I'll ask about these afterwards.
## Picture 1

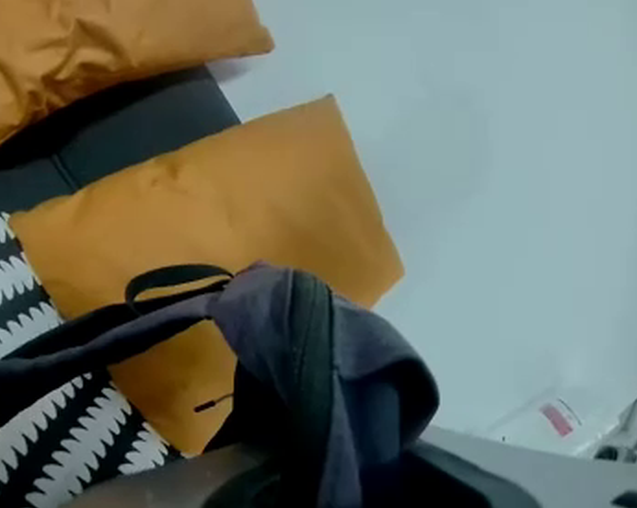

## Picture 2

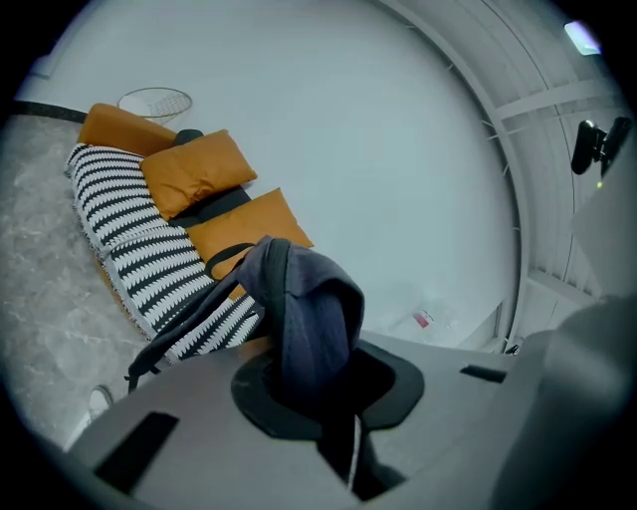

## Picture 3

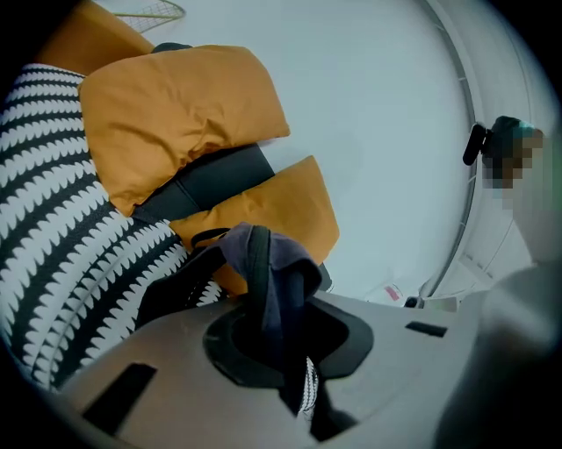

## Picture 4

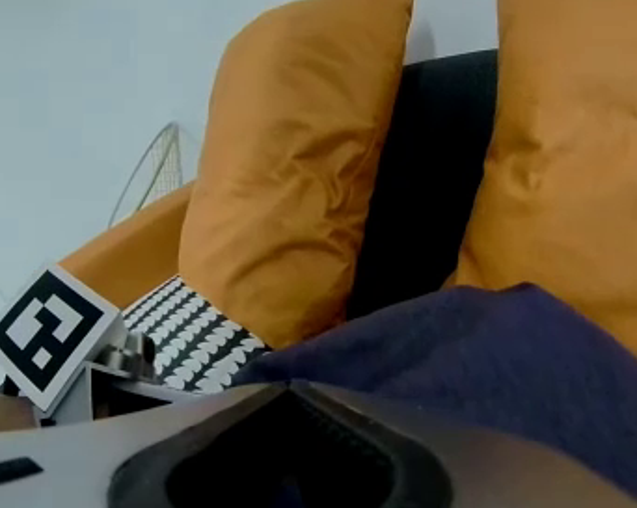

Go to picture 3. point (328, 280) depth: 83.4 cm
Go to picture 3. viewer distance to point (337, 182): 58.5 cm
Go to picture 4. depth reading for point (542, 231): 18.3 cm
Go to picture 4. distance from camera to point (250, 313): 34.4 cm
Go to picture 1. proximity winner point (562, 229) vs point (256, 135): point (256, 135)
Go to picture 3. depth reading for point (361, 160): 55.0 cm
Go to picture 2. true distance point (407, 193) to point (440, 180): 31.8 cm
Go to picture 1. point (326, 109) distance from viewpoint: 47.6 cm
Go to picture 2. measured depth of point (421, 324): 88.6 cm
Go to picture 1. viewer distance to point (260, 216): 36.2 cm
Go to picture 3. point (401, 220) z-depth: 74.5 cm
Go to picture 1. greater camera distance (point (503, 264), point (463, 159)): point (503, 264)
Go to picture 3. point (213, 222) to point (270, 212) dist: 14.4 cm
